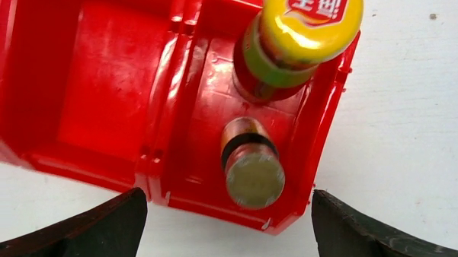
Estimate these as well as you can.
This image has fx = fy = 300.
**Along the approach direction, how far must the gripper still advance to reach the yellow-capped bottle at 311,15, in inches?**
0.6 inches.

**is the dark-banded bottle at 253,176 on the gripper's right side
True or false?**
True.

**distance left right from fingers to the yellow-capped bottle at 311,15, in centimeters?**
2.9 centimeters right.

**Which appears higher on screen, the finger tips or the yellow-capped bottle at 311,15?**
The yellow-capped bottle at 311,15.

